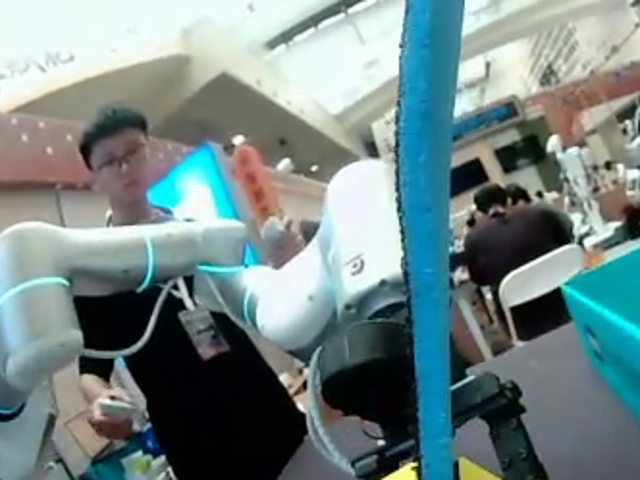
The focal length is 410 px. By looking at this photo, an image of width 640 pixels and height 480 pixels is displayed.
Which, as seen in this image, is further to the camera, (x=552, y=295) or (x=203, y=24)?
(x=203, y=24)

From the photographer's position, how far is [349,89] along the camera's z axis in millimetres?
7217

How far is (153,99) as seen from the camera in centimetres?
550.8

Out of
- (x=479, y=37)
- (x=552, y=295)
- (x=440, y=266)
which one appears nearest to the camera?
(x=440, y=266)

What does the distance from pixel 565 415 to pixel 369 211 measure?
1.210 ft

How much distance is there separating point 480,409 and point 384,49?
7731mm

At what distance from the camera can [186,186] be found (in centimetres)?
162.5

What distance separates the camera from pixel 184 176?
1.629 metres

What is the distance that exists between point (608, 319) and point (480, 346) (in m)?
2.107

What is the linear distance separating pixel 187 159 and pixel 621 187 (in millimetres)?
4633

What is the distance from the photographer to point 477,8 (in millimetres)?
6052

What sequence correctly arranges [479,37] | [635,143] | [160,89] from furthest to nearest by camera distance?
[479,37]
[160,89]
[635,143]

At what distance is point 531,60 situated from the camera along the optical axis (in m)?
5.978

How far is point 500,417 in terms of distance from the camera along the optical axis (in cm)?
20.7

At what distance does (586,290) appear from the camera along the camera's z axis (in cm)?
50.7

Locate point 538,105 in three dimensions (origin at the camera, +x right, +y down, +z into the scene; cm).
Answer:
(339.8, -239.3, 577.2)

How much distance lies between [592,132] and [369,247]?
657.0cm

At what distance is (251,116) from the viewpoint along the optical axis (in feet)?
22.339

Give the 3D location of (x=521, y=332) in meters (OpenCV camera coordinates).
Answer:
(0.877, 0.398, 1.587)

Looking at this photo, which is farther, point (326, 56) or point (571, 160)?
point (326, 56)

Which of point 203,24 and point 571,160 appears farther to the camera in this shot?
point 203,24

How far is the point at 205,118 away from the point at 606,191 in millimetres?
5942

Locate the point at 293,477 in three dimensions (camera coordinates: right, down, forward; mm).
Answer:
(-77, 451, 701)
